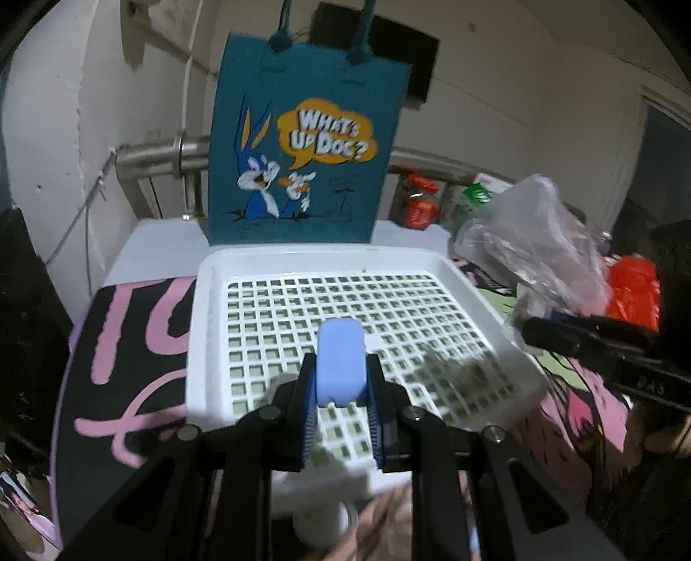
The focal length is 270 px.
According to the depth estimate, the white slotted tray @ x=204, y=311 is 20.4 cm from the camera.
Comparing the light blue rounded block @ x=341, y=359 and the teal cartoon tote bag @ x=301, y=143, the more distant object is the teal cartoon tote bag.
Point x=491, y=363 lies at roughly 25.0 cm from the camera.
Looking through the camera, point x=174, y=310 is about 23.7 cm away.
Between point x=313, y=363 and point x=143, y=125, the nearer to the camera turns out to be point x=313, y=363.
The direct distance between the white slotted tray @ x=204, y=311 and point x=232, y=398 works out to 7.7 cm.
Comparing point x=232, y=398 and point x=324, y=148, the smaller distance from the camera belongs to point x=232, y=398.
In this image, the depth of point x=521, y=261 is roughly 38.9 cm.
